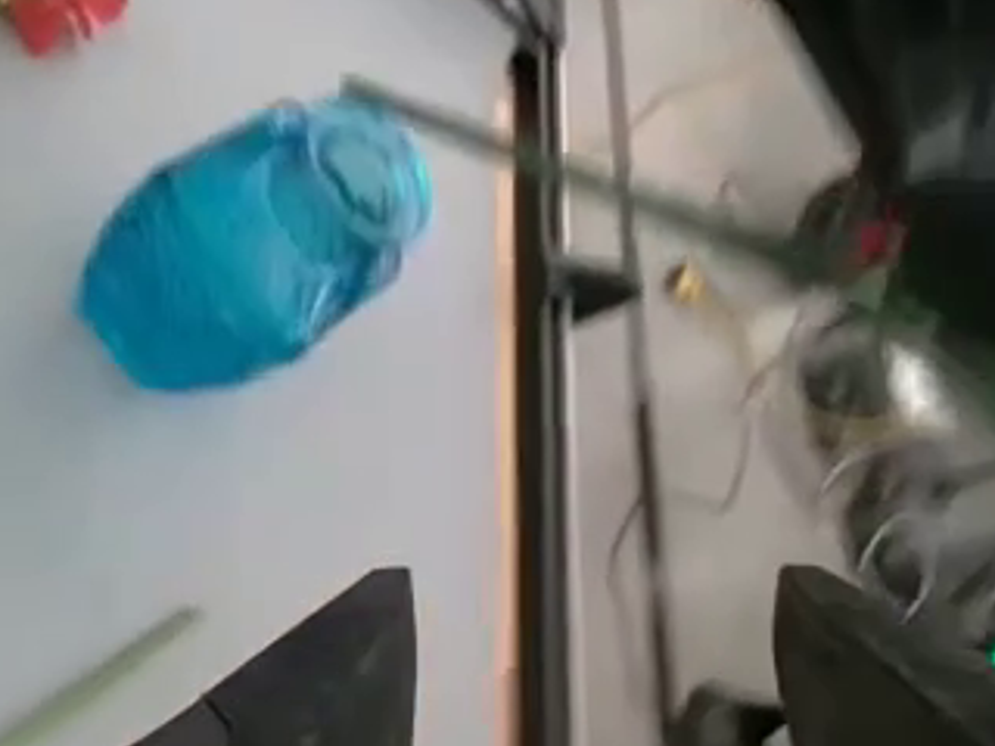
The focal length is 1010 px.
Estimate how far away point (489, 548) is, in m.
0.49
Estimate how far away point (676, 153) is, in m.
3.18
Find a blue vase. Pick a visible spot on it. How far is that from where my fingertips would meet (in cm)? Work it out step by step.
Where the fingertips would meet: at (601, 616), depth ≈ 10.9 cm
Blue vase: at (256, 237), depth ≈ 29.9 cm
Ahead = object depth - fingertip depth = 29.9 - 10.9 = 19.0 cm
Right of the fingertips ≈ -8.4 cm
Down from the fingertips ≈ -8.0 cm
Straight-line distance = √(ahead² + right² + down²) = √(19.0² + (-8.4)² + (-8.0)²) = 22.3 cm
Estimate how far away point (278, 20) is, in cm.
48.4
